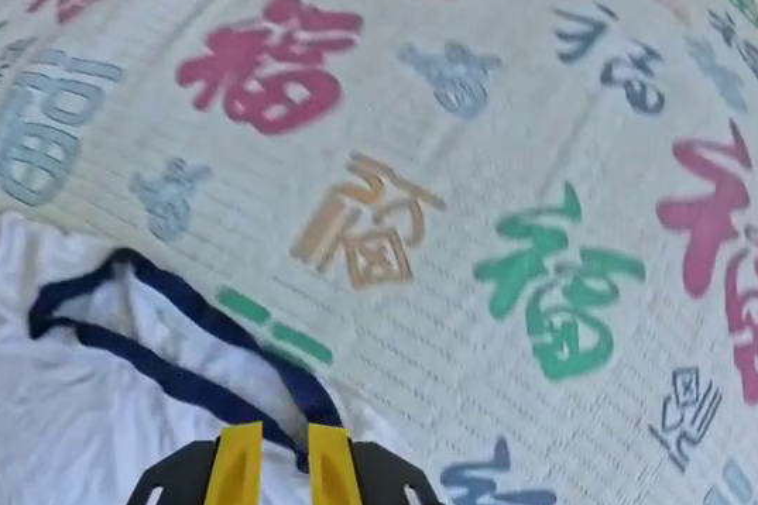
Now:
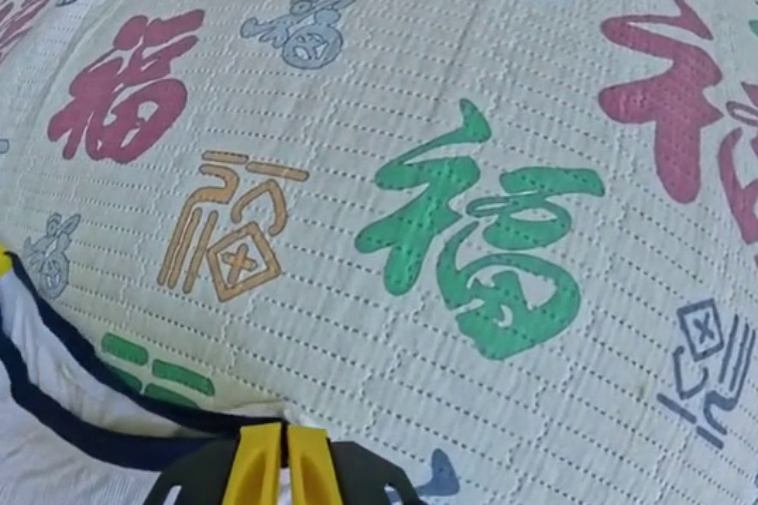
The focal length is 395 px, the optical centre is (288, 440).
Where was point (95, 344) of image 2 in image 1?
[208, 295]
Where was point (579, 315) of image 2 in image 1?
[610, 361]
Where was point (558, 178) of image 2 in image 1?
[617, 261]
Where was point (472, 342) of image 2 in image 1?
[539, 364]
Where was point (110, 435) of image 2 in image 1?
[208, 383]
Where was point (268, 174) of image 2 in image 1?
[411, 193]
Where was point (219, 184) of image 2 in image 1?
[365, 186]
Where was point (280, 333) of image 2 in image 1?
[401, 326]
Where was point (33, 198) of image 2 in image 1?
[149, 136]
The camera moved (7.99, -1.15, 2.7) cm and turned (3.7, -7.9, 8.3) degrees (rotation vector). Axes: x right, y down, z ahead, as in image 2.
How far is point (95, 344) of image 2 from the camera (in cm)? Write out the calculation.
Match in image 1: (208, 295)
Lens distortion: too large to triangulate
Estimated depth ≈ 19.5 cm
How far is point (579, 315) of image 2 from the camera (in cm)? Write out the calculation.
Match in image 1: (610, 361)
Lens distortion: too large to triangulate
Estimated depth ≈ 12.6 cm
